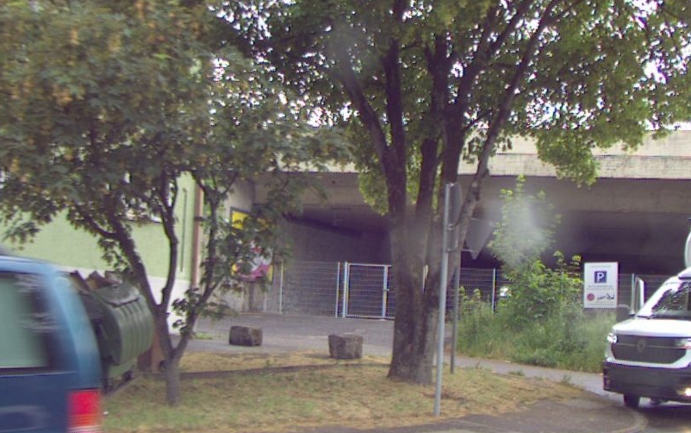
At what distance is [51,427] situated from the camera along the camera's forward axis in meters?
4.30

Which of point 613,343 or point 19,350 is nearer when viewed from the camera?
point 19,350

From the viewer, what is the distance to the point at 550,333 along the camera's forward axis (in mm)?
22631

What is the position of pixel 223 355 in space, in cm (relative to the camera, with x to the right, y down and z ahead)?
(-210, 228, 1428)

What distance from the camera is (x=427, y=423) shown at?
10.5 metres

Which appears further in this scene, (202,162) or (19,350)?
(202,162)

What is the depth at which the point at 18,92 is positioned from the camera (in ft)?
26.2

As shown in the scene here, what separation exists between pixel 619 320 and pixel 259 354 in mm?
5975

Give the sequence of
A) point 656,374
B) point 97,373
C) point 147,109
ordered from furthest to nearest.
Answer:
1. point 656,374
2. point 147,109
3. point 97,373

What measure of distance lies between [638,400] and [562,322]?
9135 mm

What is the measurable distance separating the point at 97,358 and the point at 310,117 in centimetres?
520

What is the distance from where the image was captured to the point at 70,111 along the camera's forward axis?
325 inches

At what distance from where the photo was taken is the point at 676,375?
13.2m

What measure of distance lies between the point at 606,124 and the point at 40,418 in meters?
13.3

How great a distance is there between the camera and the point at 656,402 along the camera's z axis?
1395cm

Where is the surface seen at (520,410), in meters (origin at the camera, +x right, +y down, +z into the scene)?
(2.43, 2.61, 11.97)

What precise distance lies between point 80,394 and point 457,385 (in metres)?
9.67

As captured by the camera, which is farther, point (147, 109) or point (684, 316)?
point (684, 316)

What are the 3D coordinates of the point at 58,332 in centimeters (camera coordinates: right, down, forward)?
(-157, 60, 448)

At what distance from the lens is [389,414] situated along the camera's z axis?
11140 mm

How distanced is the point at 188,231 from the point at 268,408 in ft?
34.1

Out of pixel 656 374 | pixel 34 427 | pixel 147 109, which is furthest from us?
pixel 656 374

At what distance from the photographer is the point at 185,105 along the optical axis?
818 cm
